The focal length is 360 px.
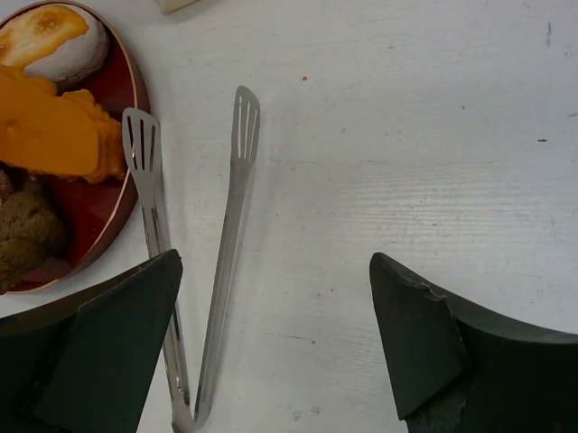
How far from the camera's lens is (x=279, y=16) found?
297mm

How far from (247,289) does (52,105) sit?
234 millimetres

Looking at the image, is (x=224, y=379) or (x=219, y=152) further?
(x=219, y=152)

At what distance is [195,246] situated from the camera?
0.998 ft

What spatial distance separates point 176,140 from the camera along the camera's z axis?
0.323 metres

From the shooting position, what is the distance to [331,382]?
0.829 ft

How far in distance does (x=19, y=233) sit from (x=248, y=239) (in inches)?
8.17

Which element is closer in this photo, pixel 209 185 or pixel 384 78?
pixel 384 78

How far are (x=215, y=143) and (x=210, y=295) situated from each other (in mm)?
130

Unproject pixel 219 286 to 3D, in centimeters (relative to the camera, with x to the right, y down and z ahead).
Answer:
(-5.7, 5.3, 29.2)

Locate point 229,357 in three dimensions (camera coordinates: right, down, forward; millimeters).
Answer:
(-48, 109, 283)

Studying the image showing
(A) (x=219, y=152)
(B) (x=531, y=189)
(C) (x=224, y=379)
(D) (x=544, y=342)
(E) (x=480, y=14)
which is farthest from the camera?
(A) (x=219, y=152)

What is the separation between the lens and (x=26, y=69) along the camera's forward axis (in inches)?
13.30

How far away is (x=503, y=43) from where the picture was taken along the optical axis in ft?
0.761

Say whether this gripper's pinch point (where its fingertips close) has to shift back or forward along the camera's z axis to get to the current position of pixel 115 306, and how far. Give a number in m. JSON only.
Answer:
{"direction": "back", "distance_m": 0.054}

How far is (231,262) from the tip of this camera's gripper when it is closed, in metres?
0.148

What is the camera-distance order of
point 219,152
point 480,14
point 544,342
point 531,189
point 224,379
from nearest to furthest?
point 544,342 < point 531,189 < point 480,14 < point 224,379 < point 219,152

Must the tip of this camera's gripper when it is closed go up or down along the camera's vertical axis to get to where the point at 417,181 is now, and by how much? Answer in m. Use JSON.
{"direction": "up", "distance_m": 0.044}

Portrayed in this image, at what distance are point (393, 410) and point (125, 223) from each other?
27.5cm

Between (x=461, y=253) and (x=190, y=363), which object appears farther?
(x=190, y=363)

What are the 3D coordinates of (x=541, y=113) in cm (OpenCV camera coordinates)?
(15.9, -6.9, 22.1)

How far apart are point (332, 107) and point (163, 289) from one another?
197 millimetres

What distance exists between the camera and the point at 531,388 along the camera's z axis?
0.056 metres

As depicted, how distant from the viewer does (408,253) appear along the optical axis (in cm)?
24.2

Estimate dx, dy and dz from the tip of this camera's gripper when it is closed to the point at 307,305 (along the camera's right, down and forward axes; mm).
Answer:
(20, 46, 114)

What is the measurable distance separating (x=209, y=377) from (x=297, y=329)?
8.9 centimetres

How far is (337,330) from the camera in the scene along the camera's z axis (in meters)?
0.254
